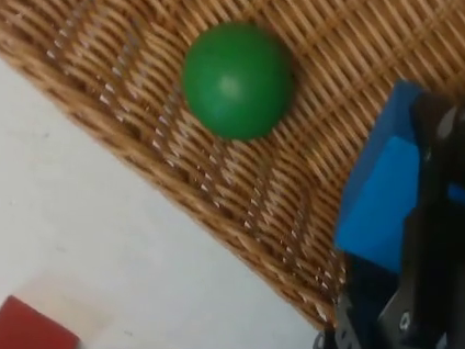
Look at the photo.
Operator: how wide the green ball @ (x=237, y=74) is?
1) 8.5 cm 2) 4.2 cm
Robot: 2) 4.2 cm
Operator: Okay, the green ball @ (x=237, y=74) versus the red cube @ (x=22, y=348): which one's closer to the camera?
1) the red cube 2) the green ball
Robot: 2) the green ball
